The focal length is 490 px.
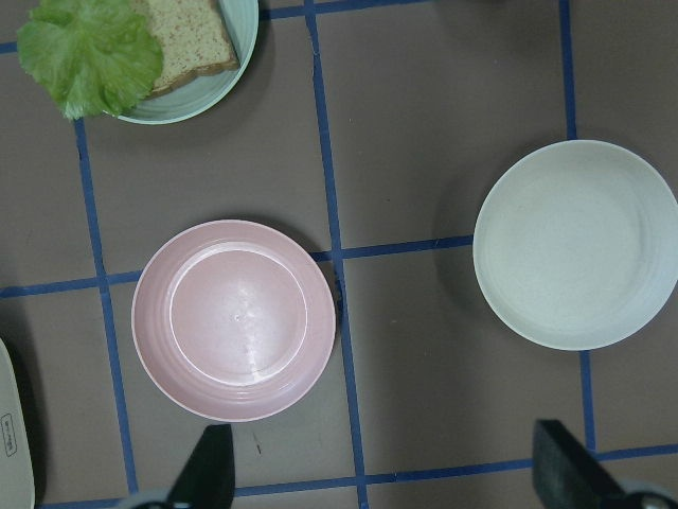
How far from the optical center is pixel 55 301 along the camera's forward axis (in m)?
0.509

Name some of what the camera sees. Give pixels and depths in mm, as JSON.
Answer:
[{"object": "pale pink plate", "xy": [234, 319], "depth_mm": 505}]

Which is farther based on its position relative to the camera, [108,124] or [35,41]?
[108,124]

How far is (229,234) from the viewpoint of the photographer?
489 millimetres

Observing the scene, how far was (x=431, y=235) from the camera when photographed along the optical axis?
0.496m

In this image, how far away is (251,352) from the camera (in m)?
0.507

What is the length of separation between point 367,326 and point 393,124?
0.672 ft

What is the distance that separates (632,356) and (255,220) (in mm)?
411

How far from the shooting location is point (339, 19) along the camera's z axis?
1.577 ft

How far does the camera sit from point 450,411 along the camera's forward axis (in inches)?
20.11

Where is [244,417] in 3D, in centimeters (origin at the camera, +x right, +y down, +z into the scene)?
(-10.0, 16.5, 50.4)

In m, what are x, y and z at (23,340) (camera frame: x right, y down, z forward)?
(-0.333, 0.088, 0.512)

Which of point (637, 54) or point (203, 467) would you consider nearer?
point (203, 467)

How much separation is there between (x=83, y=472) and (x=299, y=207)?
0.366m

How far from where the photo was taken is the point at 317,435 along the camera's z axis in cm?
51.7

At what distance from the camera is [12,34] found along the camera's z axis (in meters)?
0.487

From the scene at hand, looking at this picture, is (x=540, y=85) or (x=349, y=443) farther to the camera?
(x=349, y=443)

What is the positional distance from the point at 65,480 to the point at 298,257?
35.0 centimetres
